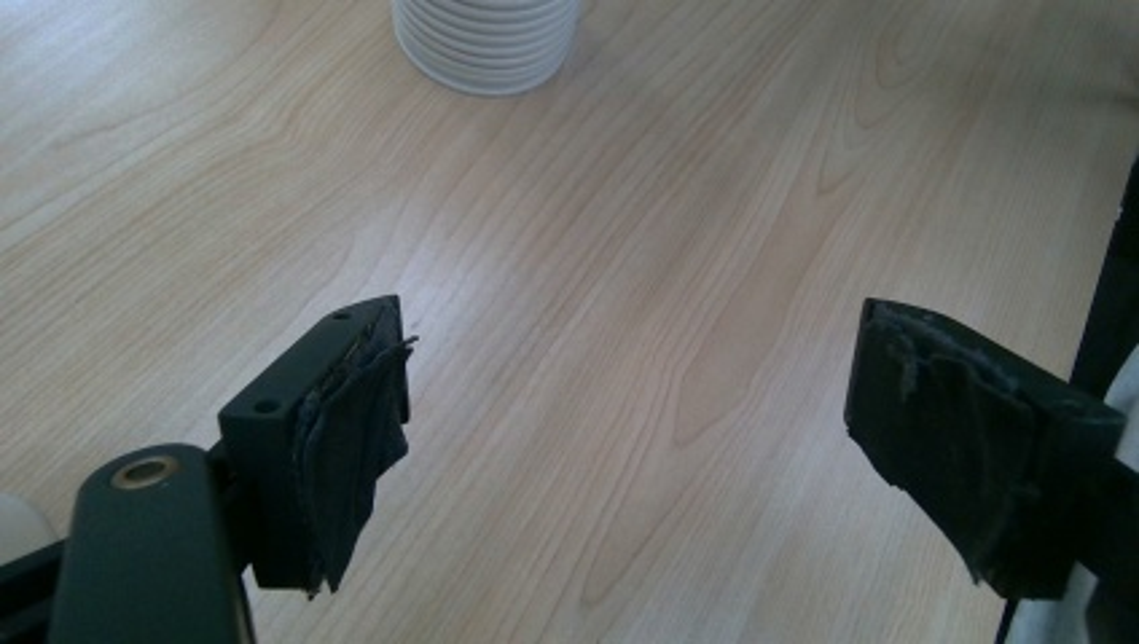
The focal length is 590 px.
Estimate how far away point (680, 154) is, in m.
0.237
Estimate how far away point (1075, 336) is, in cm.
24.5
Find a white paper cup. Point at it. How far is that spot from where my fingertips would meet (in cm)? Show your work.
Where the fingertips would meet: at (621, 332), depth ~ 11.2 cm
White paper cup: at (487, 46), depth ~ 20.6 cm
Ahead = object depth - fingertip depth = 20.6 - 11.2 = 9.4 cm
Right of the fingertips ~ -3.9 cm
Down from the fingertips ~ -10.0 cm
Distance = sqrt(ahead**2 + right**2 + down**2) = sqrt(9.4**2 + (-3.9)**2 + (-10.0)**2) = 14.3 cm
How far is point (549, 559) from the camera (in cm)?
17.7
